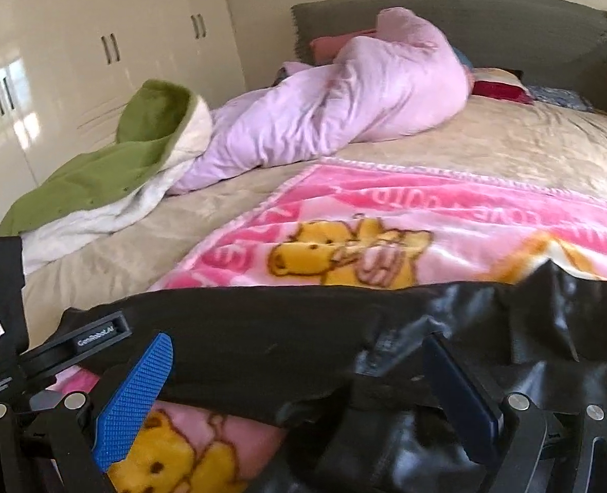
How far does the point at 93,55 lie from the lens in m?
1.413

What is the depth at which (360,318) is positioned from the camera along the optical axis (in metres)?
0.293

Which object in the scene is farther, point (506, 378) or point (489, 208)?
point (489, 208)

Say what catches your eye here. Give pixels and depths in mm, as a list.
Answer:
- grey headboard [478,17]: 1198 mm
- lilac duvet [350,105]: 724 mm
- green-and-cream blanket [119,157]: 648 mm
- garment [410,442]: 181 mm

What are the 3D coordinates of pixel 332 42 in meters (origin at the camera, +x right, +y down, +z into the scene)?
(0.184, -1.270, 1.667)

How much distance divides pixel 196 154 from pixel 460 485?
2.522 ft

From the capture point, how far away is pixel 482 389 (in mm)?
72

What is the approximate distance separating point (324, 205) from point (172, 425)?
39.5 cm

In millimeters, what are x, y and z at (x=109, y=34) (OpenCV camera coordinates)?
(-1272, -1411, 1435)

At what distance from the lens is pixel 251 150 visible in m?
0.733

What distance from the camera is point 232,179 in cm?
78.1

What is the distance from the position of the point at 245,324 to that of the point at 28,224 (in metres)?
0.687

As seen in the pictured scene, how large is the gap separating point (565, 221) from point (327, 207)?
409 millimetres

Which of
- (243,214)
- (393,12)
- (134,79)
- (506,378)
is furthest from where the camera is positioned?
(134,79)

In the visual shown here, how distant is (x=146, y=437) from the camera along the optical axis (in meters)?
0.241

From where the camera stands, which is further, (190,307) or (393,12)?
(393,12)

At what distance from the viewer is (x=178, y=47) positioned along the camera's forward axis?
1.921 m

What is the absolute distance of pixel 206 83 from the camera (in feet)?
7.346
